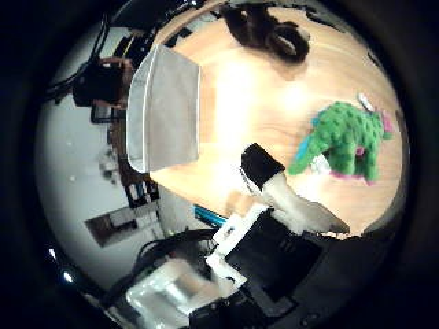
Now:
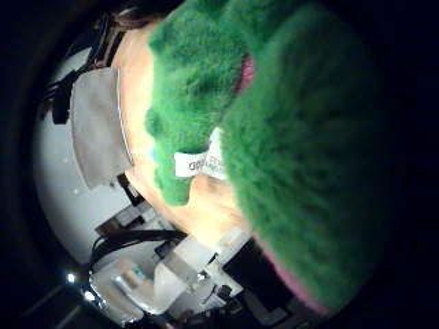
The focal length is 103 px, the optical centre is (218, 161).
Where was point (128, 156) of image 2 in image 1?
[196, 149]
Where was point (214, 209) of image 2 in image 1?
[306, 182]
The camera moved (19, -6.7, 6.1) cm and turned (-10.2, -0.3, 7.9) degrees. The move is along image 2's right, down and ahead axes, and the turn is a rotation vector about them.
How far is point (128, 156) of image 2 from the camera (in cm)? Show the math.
In image 1: (196, 149)
Lens distortion: too large to triangulate
Depth by eye ≈ 24.2 cm
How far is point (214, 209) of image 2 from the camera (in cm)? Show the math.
In image 1: (306, 182)
Lens distortion: too large to triangulate
Depth by eye ≈ 11.2 cm
